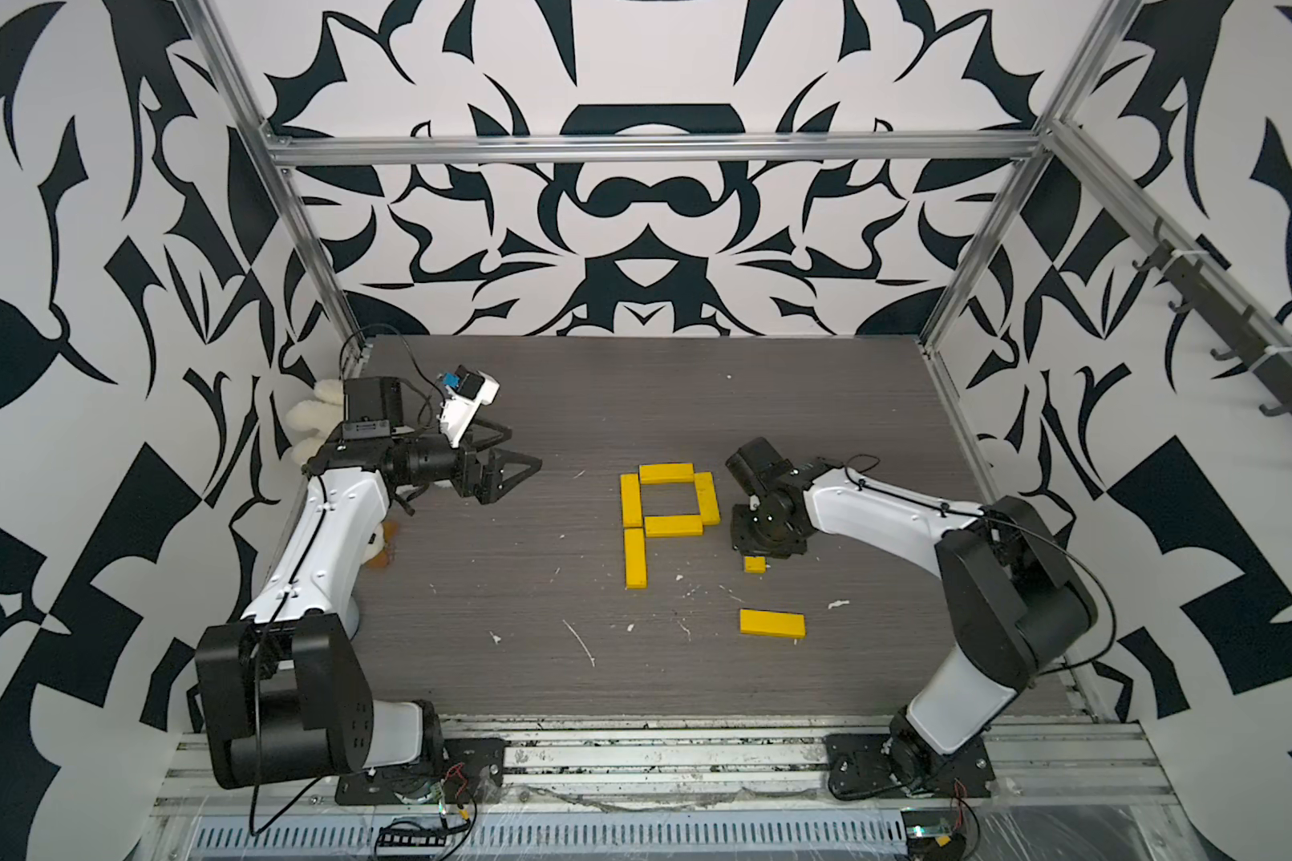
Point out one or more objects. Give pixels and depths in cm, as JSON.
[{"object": "aluminium horizontal frame bar", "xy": [405, 147], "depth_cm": 94.4}, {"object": "aluminium rail front", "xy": [1063, 769], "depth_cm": 77.4}]
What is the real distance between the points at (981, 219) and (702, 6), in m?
0.620
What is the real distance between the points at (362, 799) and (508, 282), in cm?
83.4
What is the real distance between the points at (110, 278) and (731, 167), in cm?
84.9
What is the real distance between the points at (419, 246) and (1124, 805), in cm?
129.6
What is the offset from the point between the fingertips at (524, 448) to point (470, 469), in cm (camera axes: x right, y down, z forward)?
-5.1, 1.8, -8.6
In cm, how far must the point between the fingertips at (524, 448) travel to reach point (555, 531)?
22.1
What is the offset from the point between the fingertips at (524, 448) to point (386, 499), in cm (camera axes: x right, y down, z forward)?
-10.7, 3.6, -19.4
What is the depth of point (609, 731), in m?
0.796
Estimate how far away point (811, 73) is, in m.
0.882
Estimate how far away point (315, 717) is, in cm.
42.1
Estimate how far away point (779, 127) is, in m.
0.942
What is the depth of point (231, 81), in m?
0.847
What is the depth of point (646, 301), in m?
1.202
